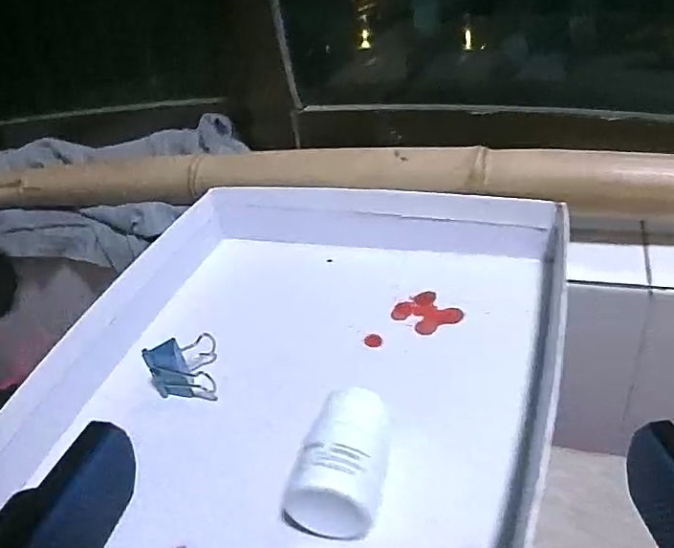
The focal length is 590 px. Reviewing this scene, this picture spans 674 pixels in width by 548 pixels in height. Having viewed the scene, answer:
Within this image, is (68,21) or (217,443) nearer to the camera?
(217,443)

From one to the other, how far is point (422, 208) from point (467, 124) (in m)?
0.094

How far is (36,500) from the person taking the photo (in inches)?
3.15

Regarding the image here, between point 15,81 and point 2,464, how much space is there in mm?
553

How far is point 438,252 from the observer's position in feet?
1.251

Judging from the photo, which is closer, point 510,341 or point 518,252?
point 510,341

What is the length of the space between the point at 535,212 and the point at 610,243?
2.54 inches

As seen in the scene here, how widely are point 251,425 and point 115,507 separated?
0.194 m

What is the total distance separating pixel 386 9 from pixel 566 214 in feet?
0.682

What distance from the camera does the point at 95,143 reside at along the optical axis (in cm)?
62.1

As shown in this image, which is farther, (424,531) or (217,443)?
(217,443)

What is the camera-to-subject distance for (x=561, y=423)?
0.405m

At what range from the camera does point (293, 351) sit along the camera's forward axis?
0.330 m

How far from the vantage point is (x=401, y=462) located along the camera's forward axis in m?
0.255

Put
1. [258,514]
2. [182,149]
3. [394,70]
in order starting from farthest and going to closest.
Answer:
[182,149], [394,70], [258,514]

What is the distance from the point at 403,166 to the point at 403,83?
96 millimetres

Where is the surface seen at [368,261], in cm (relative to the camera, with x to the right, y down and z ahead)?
(2.1, -0.8, 38.8)

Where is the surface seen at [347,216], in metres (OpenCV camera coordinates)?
(0.007, -0.039, 0.396)

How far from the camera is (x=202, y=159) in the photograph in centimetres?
44.4

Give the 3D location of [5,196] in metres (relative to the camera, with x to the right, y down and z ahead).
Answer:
(-0.344, -0.076, 0.536)

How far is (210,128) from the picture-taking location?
520mm

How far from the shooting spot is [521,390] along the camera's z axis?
276 mm

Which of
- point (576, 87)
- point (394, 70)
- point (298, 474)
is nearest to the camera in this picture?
point (298, 474)
